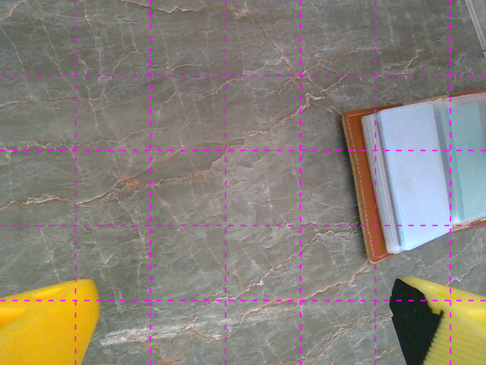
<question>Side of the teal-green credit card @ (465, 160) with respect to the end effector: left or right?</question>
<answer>The teal-green credit card @ (465, 160) lies to the gripper's right.</answer>
